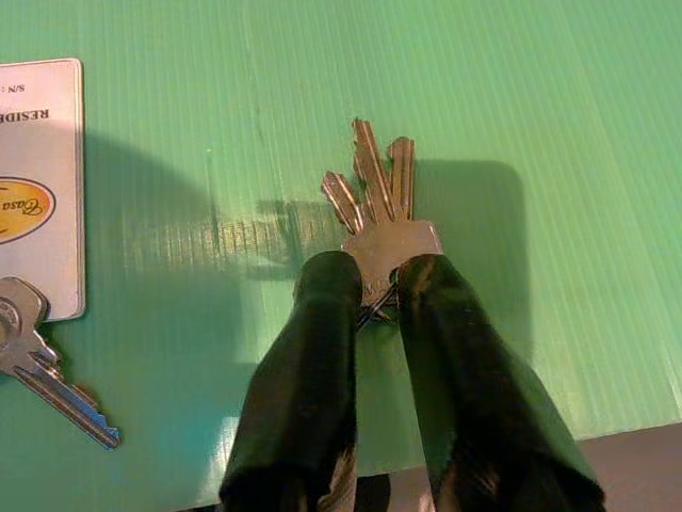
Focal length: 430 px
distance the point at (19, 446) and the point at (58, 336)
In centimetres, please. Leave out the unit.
2.6

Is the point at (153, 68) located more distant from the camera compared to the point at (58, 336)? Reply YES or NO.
YES.

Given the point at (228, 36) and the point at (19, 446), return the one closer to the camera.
point at (19, 446)

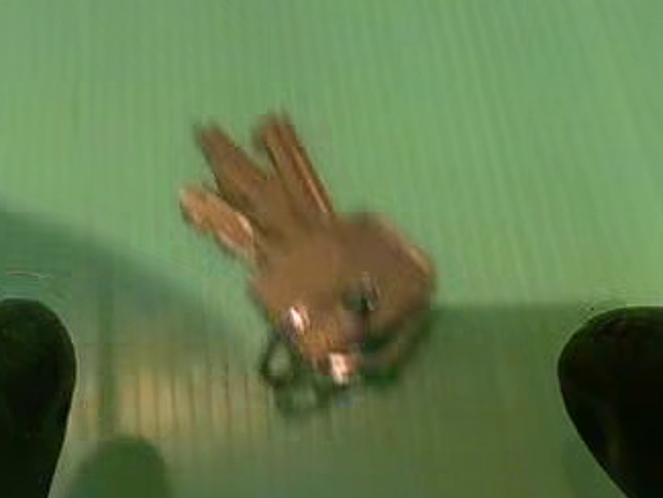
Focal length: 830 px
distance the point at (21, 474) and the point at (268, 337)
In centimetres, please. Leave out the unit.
5.5

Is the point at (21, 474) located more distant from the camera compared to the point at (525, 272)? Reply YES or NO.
NO.

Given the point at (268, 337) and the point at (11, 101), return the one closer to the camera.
point at (268, 337)

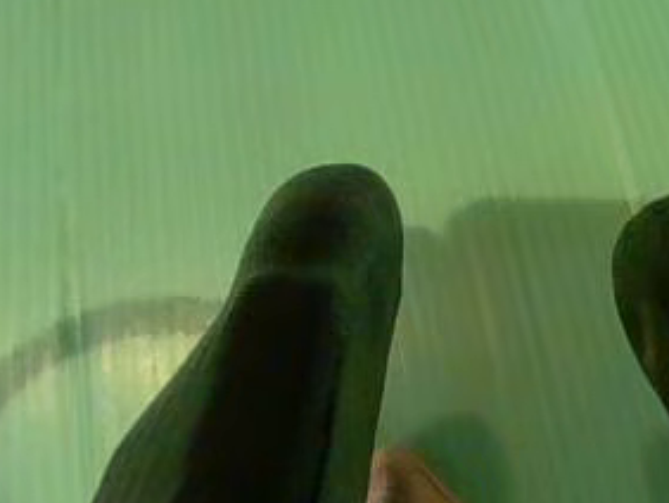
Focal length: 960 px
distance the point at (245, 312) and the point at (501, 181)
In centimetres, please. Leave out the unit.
8.7

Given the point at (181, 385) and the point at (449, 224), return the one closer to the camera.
point at (181, 385)

